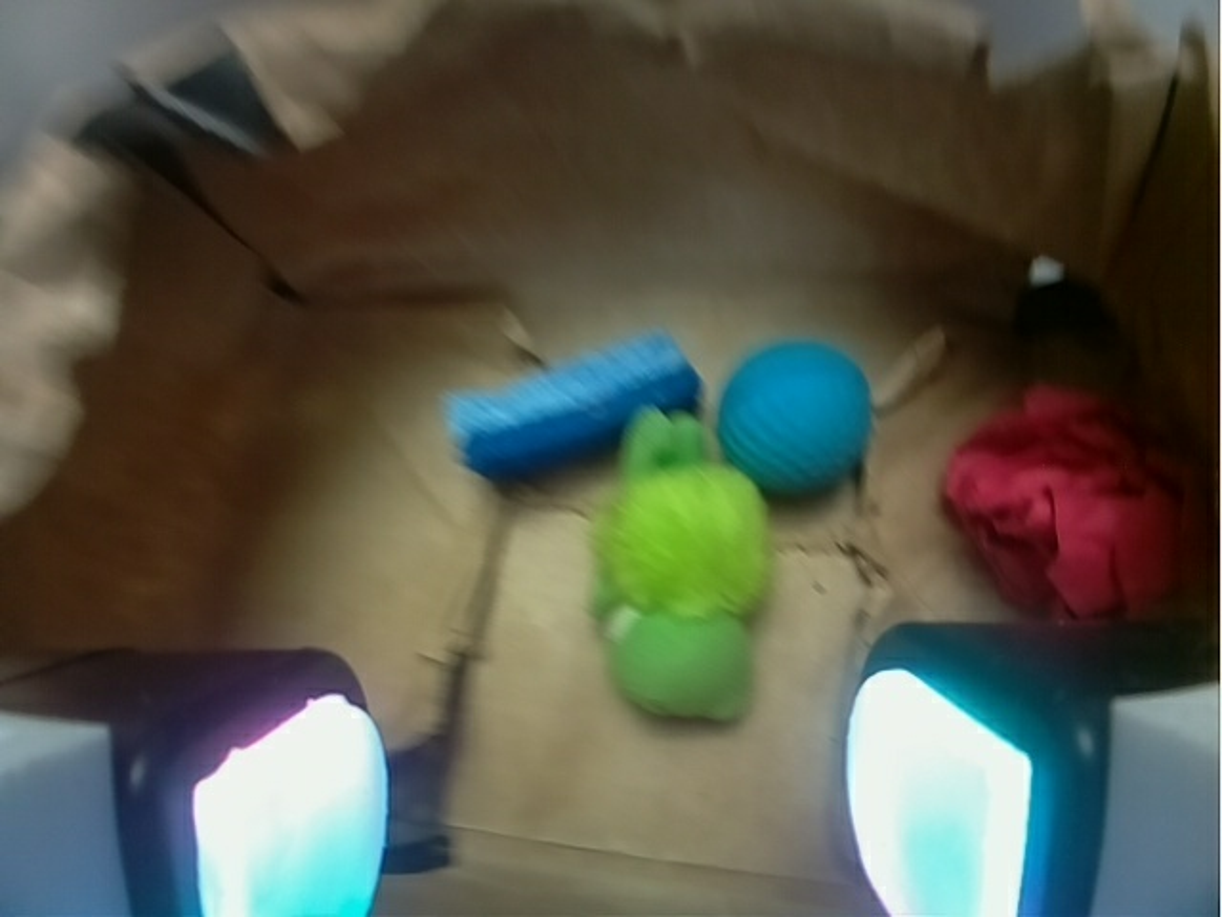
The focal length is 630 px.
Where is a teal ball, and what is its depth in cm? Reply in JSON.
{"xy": [795, 419], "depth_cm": 15.0}
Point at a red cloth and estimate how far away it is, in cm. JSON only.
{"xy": [1075, 511], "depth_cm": 12.3}
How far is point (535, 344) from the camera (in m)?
0.202
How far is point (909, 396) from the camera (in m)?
0.174
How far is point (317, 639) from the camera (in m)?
0.182
